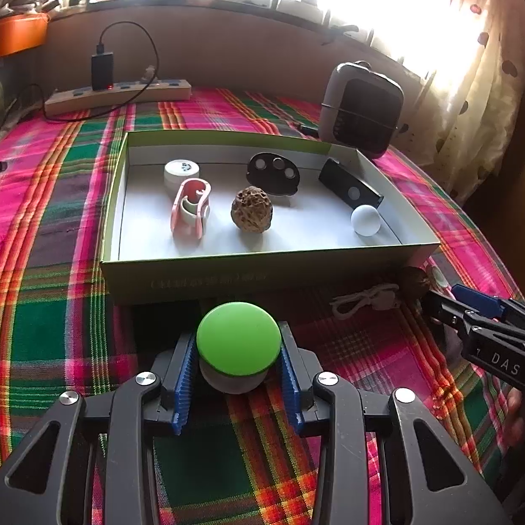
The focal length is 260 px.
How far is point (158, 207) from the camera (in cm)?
18.0
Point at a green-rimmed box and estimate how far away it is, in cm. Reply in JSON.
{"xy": [147, 270], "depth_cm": 10.9}
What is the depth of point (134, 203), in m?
0.180
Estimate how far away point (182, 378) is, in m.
0.080
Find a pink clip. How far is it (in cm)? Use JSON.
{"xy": [192, 204], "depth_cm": 17.0}
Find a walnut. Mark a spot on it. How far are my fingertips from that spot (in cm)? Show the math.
Where the fingertips would meet: at (235, 331), depth ≈ 13.1 cm
Walnut: at (251, 208), depth ≈ 16.2 cm
Forward = object depth − fingertip depth = 16.2 − 13.1 = 3.1 cm
Right of the fingertips ≈ 1.0 cm
Down from the fingertips ≈ -6.9 cm
Straight-line distance = √(forward² + right² + down²) = √(3.1² + 1.0² + (-6.9)²) = 7.6 cm
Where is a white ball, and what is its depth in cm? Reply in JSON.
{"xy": [366, 220], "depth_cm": 19.3}
